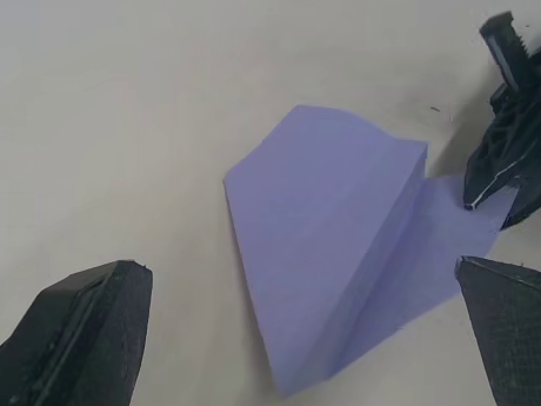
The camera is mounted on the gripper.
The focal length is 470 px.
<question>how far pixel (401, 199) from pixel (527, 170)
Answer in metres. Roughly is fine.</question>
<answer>0.06 metres</answer>
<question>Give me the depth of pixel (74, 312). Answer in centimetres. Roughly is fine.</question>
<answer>7 centimetres</answer>
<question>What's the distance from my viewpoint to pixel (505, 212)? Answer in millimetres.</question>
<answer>212 millimetres</answer>
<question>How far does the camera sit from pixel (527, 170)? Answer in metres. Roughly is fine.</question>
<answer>0.21 metres</answer>
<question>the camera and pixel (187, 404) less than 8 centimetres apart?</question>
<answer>no</answer>
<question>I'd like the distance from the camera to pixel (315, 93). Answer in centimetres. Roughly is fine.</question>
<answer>27 centimetres</answer>
